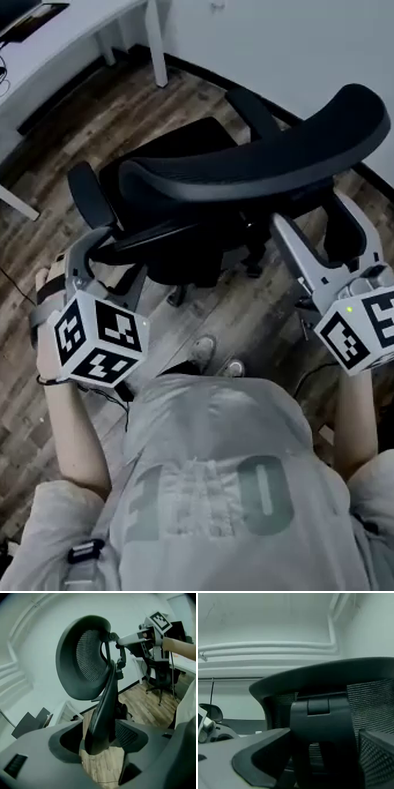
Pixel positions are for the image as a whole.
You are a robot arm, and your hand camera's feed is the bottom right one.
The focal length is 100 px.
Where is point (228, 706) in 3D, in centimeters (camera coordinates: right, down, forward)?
(-128.9, 30.1, 192.4)

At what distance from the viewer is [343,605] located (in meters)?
1.48

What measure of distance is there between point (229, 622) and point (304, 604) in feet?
5.91

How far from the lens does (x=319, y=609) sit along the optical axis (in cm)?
192.5

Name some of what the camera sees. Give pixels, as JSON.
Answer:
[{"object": "back bracket", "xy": [323, 734]}]

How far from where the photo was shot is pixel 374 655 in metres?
1.14

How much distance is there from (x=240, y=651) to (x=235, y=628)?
1.07 m

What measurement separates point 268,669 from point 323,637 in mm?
1401

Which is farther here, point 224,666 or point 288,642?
point 224,666

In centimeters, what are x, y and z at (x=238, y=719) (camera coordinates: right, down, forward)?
(-104.6, 52.1, 186.9)

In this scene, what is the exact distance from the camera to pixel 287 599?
5.837 ft

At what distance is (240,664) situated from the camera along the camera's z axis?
73.96 inches

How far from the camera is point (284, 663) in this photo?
6.282 ft

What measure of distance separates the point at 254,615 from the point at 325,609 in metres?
1.62

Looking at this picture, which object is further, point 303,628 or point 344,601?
point 303,628

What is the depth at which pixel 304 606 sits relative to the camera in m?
1.90

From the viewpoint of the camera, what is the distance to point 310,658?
1.85 m
